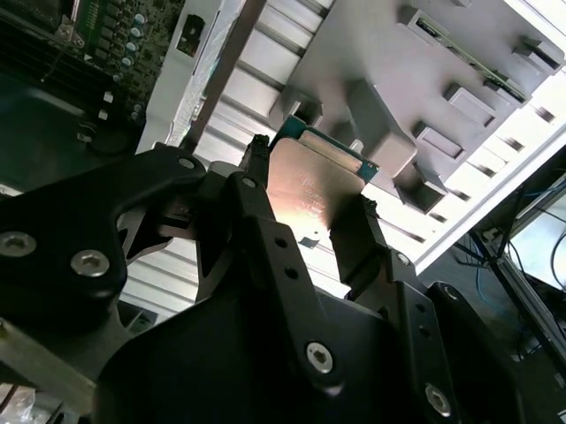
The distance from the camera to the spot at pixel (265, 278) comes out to eight centimetres.
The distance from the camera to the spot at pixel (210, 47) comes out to twenty-one centimetres.
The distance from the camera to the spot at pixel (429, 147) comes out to thirty-seven centimetres.
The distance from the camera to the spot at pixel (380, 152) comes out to twenty-four centimetres.
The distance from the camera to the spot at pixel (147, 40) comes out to thirty-two centimetres.
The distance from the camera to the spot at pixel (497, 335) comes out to one hundred ninety-one centimetres.
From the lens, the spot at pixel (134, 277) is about fifty-three centimetres away.
